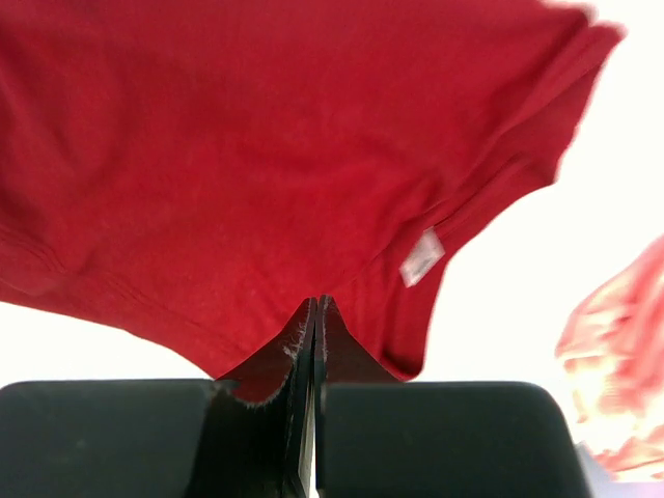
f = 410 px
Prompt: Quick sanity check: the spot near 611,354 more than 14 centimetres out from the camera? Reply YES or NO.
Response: YES

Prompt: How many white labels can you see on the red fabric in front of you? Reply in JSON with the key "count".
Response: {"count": 1}

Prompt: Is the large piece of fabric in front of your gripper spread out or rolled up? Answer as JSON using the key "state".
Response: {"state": "spread out"}

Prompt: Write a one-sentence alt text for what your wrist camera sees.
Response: A dark robot gripper points at red fabric lying on a white surface, with a blurry pinkish-red item off to the right.

